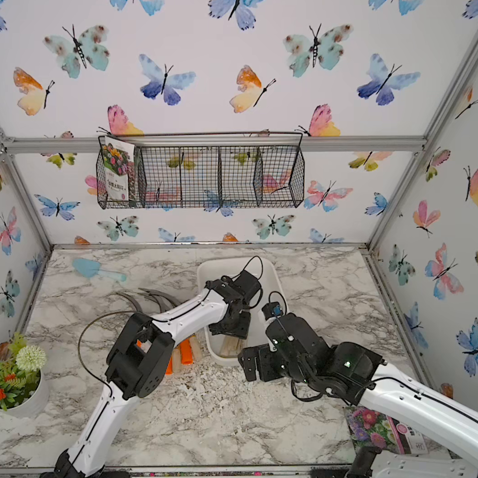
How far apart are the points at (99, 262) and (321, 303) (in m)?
0.749
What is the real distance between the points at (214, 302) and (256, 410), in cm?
35.5
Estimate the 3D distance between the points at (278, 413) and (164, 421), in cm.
28.8
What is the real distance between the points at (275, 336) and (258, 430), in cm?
39.1
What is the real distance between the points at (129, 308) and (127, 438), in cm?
38.1
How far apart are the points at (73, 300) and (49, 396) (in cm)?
31.0
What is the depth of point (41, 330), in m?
1.019
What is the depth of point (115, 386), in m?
0.604
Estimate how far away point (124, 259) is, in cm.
120.4
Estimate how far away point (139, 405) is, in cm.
87.7
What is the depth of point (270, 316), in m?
0.670
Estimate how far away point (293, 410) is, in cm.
87.0
